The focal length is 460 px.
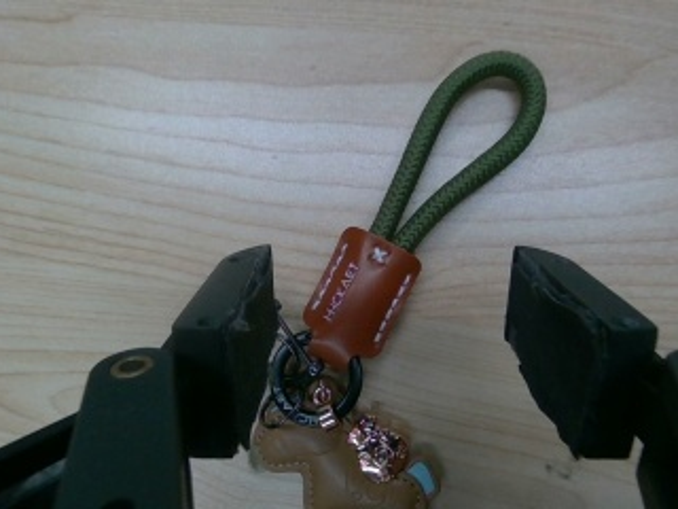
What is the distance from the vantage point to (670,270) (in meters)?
0.128

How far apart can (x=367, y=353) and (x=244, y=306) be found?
0.197ft

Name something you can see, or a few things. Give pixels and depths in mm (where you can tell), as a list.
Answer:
- olive-green cord-loop keychain (363, 291)
- light wooden tabletop (66, 160): 158 mm

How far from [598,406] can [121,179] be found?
0.149 m

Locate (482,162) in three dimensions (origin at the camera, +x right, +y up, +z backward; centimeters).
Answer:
(4.1, 2.6, -13.1)

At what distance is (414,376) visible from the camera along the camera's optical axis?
138mm

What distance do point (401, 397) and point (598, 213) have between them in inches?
3.14

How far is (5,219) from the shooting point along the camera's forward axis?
0.161 metres

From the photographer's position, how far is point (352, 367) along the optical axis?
0.394 ft

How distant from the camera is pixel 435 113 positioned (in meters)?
0.131

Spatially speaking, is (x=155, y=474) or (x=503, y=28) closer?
(x=155, y=474)

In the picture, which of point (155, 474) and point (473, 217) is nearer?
point (155, 474)

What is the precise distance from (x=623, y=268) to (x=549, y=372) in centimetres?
7.0

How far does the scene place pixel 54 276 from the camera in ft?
0.516

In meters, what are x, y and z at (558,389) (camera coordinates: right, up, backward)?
(0.038, -0.023, -0.077)

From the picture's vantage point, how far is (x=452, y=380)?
136 millimetres

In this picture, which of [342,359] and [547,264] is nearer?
[547,264]

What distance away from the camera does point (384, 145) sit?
0.142 meters
